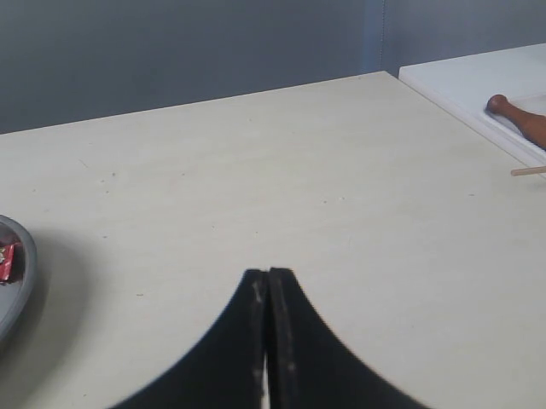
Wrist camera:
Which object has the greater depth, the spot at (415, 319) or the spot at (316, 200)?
the spot at (316, 200)
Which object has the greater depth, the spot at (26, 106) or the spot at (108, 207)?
the spot at (26, 106)
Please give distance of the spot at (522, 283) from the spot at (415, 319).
9.4 cm
